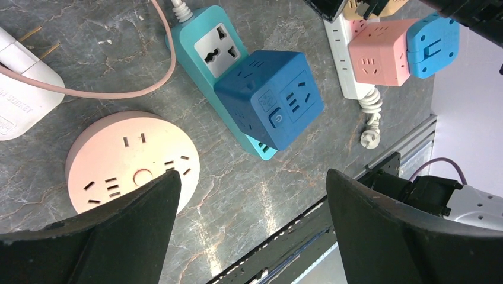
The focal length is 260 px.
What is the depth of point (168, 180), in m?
0.126
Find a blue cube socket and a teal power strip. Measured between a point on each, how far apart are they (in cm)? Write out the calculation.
Blue cube socket: at (267, 93), depth ≈ 18.5 cm
Teal power strip: at (210, 17), depth ≈ 20.6 cm
Offset in the image plane ≈ 8.0 cm
Depth offset = 20.6 - 18.5 = 2.1 cm
Straight-line distance = √(offset in the image plane² + depth offset²) = √(8.0² + 2.1²) = 8.3 cm
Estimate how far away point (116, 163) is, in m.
0.192
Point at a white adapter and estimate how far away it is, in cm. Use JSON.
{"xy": [28, 102], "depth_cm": 16.2}
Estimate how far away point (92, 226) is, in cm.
7.2
